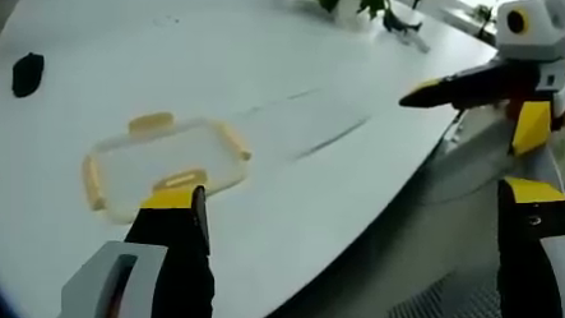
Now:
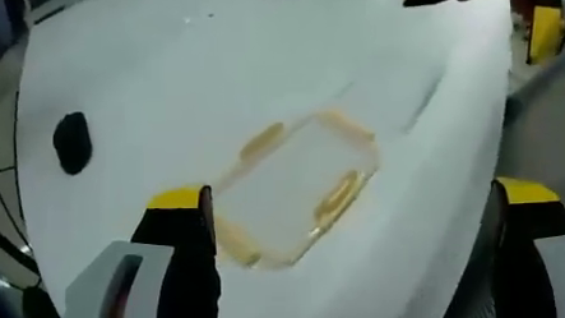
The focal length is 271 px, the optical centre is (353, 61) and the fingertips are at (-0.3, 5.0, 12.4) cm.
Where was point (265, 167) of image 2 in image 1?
[148, 147]
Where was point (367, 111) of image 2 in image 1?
[261, 134]
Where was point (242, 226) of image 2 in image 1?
[104, 179]
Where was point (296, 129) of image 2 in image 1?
[188, 127]
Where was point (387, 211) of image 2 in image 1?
[226, 219]
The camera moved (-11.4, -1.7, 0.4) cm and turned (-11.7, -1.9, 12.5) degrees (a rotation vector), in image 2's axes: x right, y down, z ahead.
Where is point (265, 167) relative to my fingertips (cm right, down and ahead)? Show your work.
Same point in image 1: (148, 147)
Lens distortion: too large to triangulate
Depth ≈ 26.1 cm
Right of the camera ≈ -9.3 cm
Down from the camera ≈ 11.3 cm
From the fingertips = (right, down, depth) − fingertips = (-9.3, 11.3, 26.1) − (-0.3, 5.0, 12.4) = (-9.0, 6.3, 13.7) cm
Is that point where the fingertips would close? no
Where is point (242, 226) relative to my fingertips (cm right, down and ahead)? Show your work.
Same point in image 1: (104, 179)
Lens distortion: too large to triangulate
Depth ≈ 19.9 cm
Right of the camera ≈ -10.2 cm
Down from the camera ≈ 15.1 cm
From the fingertips = (right, down, depth) − fingertips = (-10.2, 15.1, 19.9) − (-0.3, 5.0, 12.4) = (-9.9, 10.1, 7.5) cm
Is that point where the fingertips would close? no
